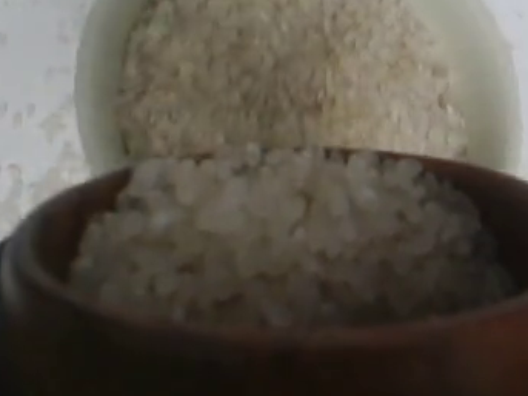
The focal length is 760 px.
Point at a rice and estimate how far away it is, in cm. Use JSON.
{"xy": [274, 43], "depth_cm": 22.4}
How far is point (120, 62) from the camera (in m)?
0.216
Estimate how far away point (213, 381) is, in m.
0.065
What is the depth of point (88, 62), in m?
0.205
